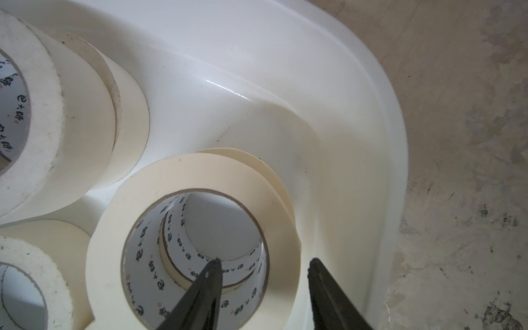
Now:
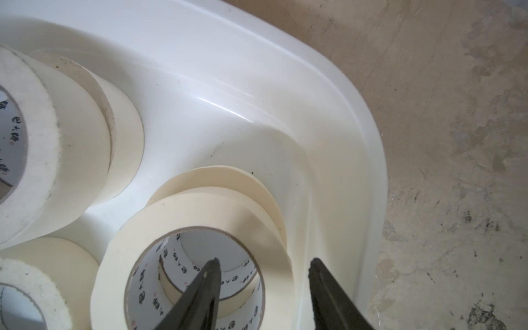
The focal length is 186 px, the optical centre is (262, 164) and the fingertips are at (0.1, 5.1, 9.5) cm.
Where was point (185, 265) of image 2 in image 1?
[189, 251]
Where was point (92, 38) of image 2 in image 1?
[99, 14]
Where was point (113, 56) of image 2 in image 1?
[120, 35]
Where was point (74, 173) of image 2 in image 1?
[78, 146]
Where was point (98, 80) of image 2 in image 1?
[104, 57]
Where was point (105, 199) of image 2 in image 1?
[108, 182]
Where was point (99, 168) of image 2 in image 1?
[102, 145]
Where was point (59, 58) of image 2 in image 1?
[66, 33]
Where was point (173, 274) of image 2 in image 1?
[177, 259]
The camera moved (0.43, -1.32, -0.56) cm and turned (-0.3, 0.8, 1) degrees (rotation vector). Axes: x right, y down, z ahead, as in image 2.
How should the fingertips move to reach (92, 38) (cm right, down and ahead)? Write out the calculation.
In image 1: (99, 14)
Lens distortion: small, but non-square pixels can throw off triangulation
Depth ≈ 14.4 cm
Right of the camera ≈ -13.2 cm
Down from the camera ≈ -9.2 cm
Offset = (right, down, depth) − fingertips = (-13.2, -9.2, 14.4) − (0.1, 5.1, 9.5) = (-13.3, -14.3, 4.9) cm
If I closed now, would that point be between the fingertips? no
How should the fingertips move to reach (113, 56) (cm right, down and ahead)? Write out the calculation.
In image 1: (120, 35)
Lens distortion: small
Without the rotation = (120, 35) rotated by (0.3, -0.8, -1) degrees = (113, 35)
Shift in y = 35 − 56 = -21 px
Pixels from centre = 35 − 164 = -129 px
Depth = (focal length × move down − pixels from centre × move ahead) / shift = (186 × (-1.32) − (-129) × (-0.56)) / (-21) = (-245.52 − 72.24) / (-21) = -317.76 / (-21) = 15.1 cm
Right of the camera ≈ -12.2 cm
Down from the camera ≈ -8.3 cm
Offset = (right, down, depth) − fingertips = (-12.2, -8.3, 15.1) − (0.1, 5.1, 9.5) = (-12.3, -13.4, 5.6) cm
If I closed now, would that point be between the fingertips? no
